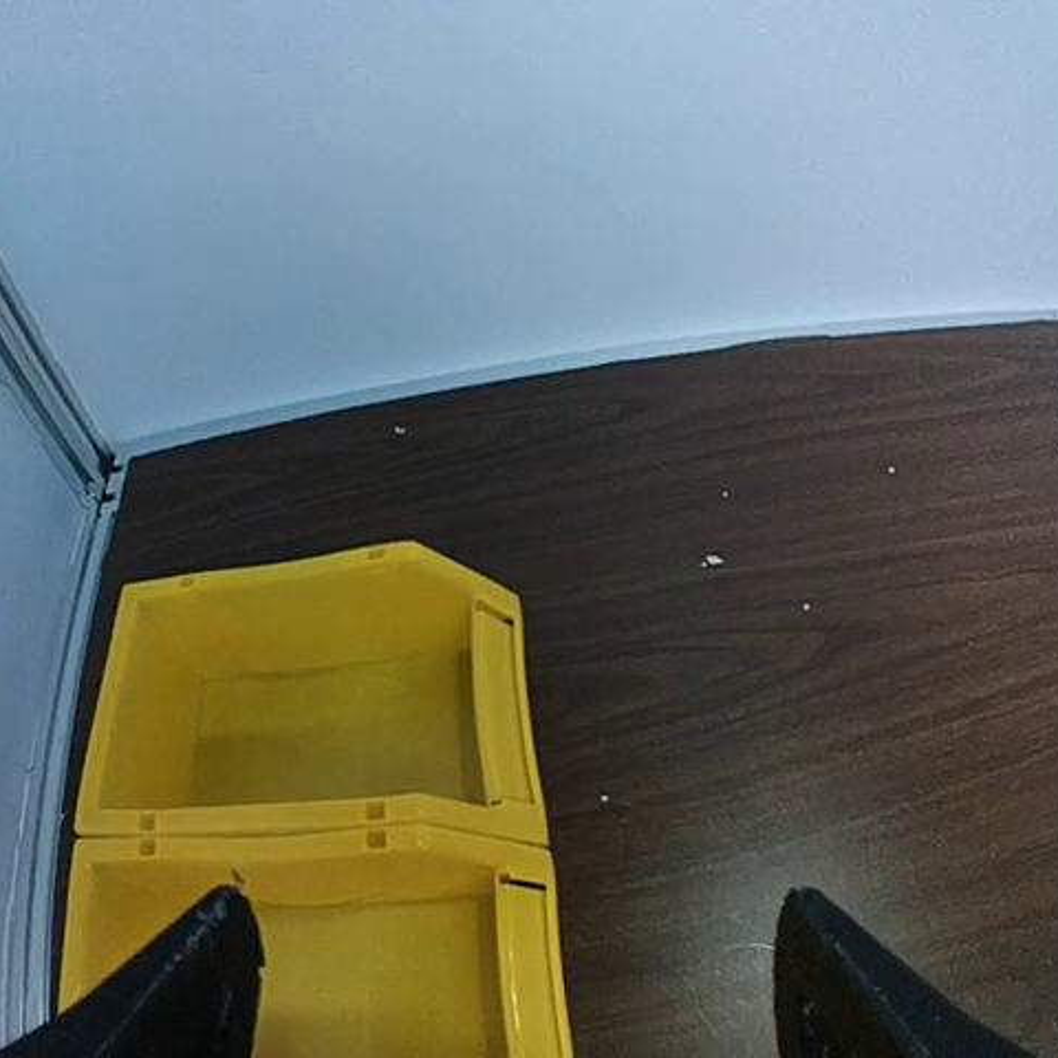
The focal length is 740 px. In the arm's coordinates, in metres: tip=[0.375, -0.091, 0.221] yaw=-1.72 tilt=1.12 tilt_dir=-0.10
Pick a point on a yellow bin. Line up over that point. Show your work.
Yellow bin: pixel (329, 693)
Where the gripper would land: (559, 1018)
Gap right in the image ≈ -0.111 m
Gap up in the image ≈ 0.155 m
Image right, in the arm's axes = (cos(yaw), sin(yaw)) = (cos(-1.72), sin(-1.72)) = (-0.149, -0.989)
Image up, in the arm's axes = (-sin(yaw), cos(yaw)) = (0.989, -0.149)
Move = gap right * image right + gap up * image up = -0.111 * (-0.149, -0.989) + 0.155 * (0.989, -0.149) = (0.170, 0.087) m
Goal = tip + move = (0.375, -0.091) + (0.170, 0.087) = (0.545, -0.004) m
Distance to move = sqrt(0.170^2 + 0.087^2) = 0.191 m
Lined up before moving (within 0.02 m)? 0.191 >= 0.02, so no
